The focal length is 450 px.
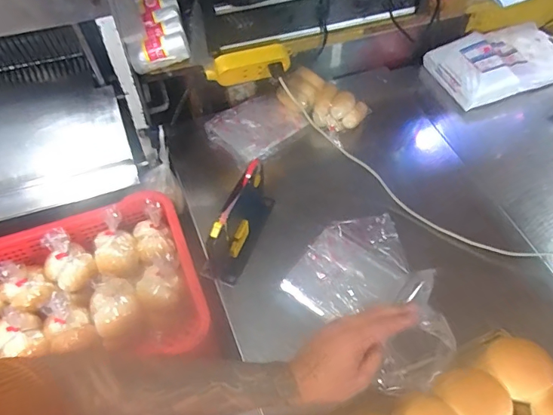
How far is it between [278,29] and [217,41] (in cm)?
12.2

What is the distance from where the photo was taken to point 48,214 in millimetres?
973

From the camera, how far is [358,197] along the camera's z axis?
1.18 m

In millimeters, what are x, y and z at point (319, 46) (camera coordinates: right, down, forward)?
(91, -340, 959)

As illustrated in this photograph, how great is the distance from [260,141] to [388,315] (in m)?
0.58

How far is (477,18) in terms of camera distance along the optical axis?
115.6 centimetres

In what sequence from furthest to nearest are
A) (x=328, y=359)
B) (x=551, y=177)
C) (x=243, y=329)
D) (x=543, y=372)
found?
1. (x=551, y=177)
2. (x=243, y=329)
3. (x=543, y=372)
4. (x=328, y=359)

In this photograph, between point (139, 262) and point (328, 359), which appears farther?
point (139, 262)

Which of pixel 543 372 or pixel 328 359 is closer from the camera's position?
pixel 328 359

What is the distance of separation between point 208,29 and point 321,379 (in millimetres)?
673

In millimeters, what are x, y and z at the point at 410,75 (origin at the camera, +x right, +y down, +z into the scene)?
(355, -349, 1206)

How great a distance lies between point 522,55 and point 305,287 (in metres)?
0.83

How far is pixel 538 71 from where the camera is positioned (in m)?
1.10

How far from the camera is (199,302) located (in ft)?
2.81

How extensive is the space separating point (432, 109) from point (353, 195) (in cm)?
28.9

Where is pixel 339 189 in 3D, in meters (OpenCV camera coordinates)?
(0.165, -0.047, 1.166)

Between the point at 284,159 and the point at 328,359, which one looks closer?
the point at 328,359

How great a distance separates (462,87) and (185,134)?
66.3cm

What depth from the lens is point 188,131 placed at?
3.499ft

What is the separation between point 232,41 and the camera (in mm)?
878

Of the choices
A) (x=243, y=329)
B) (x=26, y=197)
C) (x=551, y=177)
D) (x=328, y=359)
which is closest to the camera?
(x=328, y=359)

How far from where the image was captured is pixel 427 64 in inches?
45.68

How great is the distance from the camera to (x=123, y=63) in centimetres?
77.3
